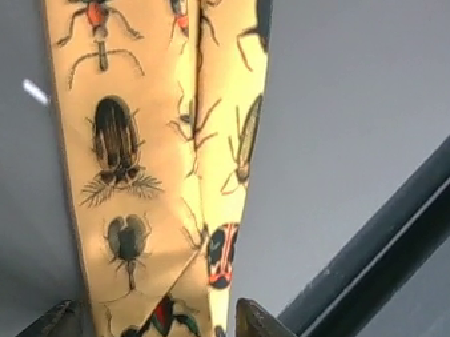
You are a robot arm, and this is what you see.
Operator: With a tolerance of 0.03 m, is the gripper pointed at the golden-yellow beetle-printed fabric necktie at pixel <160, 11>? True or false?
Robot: false
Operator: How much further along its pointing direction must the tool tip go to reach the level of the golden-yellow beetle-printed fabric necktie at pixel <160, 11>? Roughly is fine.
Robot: ~0.04 m
